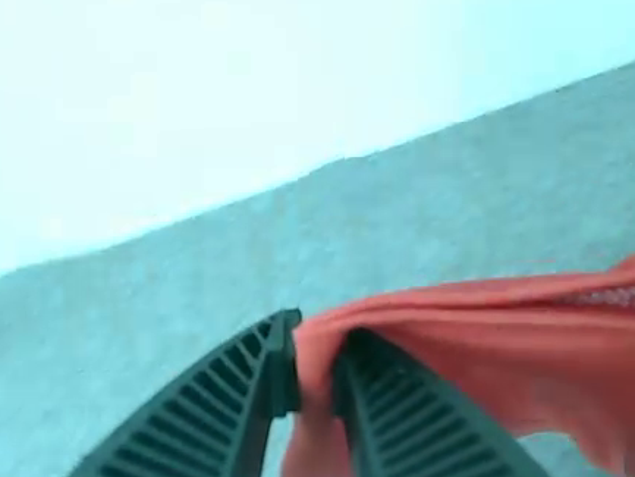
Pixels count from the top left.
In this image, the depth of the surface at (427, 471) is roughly 9 centimetres.
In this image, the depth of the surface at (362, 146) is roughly 58 centimetres.
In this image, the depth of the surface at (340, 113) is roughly 55 centimetres.
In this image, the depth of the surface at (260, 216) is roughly 59 centimetres.
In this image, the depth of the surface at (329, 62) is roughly 51 centimetres.
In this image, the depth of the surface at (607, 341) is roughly 14 centimetres.
